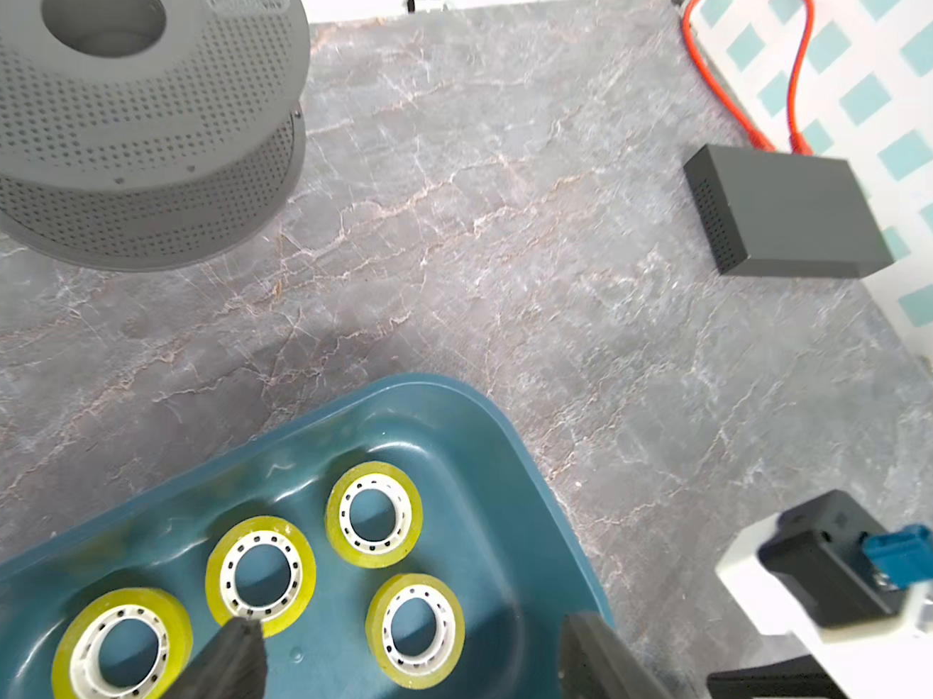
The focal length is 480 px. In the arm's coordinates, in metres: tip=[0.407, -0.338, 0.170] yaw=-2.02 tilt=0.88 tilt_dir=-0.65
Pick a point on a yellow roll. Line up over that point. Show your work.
Yellow roll: at (372, 476)
Spot straight below the gripper: (330, 608)
Gap right in the image ≈ 0.016 m
Gap up in the image ≈ 0.058 m
Image right, in the arm's axes = (cos(yaw), sin(yaw)) = (cos(-2.02), sin(-2.02)) = (-0.434, -0.901)
Image up, in the arm's axes = (-sin(yaw), cos(yaw)) = (0.901, -0.434)
Move = gap right × image right + gap up × image up = 0.016 × (-0.434, -0.901) + 0.058 × (0.901, -0.434) = (0.045, -0.040) m
New position = tip + move = (0.407, -0.338) + (0.045, -0.040) = (0.452, -0.378) m
Length of the move = √(0.045² + (-0.040)²) = 0.060 m
Lined up before moving (within 0.02 m)? 0.060 ≥ 0.02, so no
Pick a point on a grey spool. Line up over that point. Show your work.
Grey spool: at (103, 89)
Spot straight below the gripper: (330, 608)
Gap right in the image ≈ -0.124 m
Gap up in the image ≈ 0.208 m
Image right, in the arm's axes = (cos(yaw), sin(yaw)) = (cos(-2.02), sin(-2.02)) = (-0.434, -0.901)
Image up, in the arm's axes = (-sin(yaw), cos(yaw)) = (0.901, -0.434)
Move = gap right × image right + gap up × image up = -0.124 × (-0.434, -0.901) + 0.208 × (0.901, -0.434) = (0.241, 0.021) m
New position = tip + move = (0.407, -0.338) + (0.241, 0.021) = (0.648, -0.317) m
Length of the move = √(0.241² + 0.021²) = 0.242 m
Lined up before moving (within 0.02 m)? 0.242 ≥ 0.02, so no
